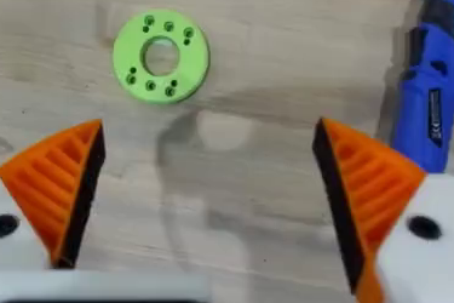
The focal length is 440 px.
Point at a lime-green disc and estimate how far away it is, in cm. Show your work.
Pixel: (160, 23)
Endpoints: (113, 56), (208, 56)
Apparent span = 208 − 113 = 95 px
Real span ≈ 8.9 cm
Depth = focal length × real span ÷ apparent span = 440 × 8.9 ÷ 95 = 41.2 cm
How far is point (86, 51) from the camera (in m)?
0.433
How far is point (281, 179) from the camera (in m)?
0.425
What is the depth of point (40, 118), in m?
0.433
